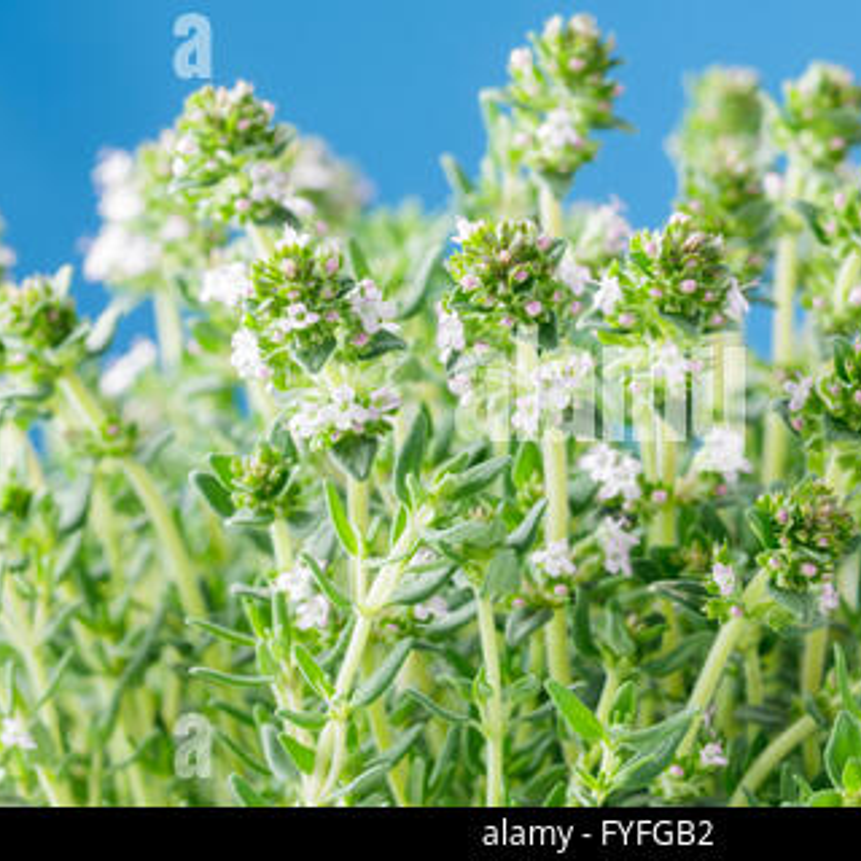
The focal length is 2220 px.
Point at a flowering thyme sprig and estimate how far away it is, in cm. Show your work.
Pixel: (560, 98)
Edge pixels: (547, 178), (577, 14)
Size in pixels = sqrt((577 - 547)^2 + (178 - 14)^2) = 167 px
Real size: about 1.9 cm
Depth = focal length * real size / size in pixels = 2220 * 1.9 / 167 = 25.3 cm
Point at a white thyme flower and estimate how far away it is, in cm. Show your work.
Pixel: (340, 413)
Edge pixels: (289, 423), (399, 399)
Size in pixels = sqrt((399 - 289)^2 + (423 - 399)^2) = 113 px
Real size: about 1.1 cm
Depth = focal length * real size / size in pixels = 2220 * 1.1 / 113 = 21.6 cm
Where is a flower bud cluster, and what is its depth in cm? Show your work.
Pixel: (727, 165)
Edge pixels: (717, 68), (741, 278)
Size in pixels = sqrt((741 - 717)^2 + (278 - 68)^2) = 211 px
Real size: about 2.6 cm
Depth = focal length * real size / size in pixels = 2220 * 2.6 / 211 = 27.4 cm
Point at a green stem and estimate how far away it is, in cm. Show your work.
Pixel: (781, 356)
Edge pixels: (770, 482), (787, 235)
Size in pixels = sqrt((787 - 770)^2 + (482 - 235)^2) = 248 px
Real size: about 3.0 cm
Depth = focal length * real size / size in pixels = 2220 * 3.0 / 248 = 26.9 cm
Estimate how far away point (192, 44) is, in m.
0.246
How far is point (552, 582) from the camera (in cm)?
23.1
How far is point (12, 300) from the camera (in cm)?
24.8
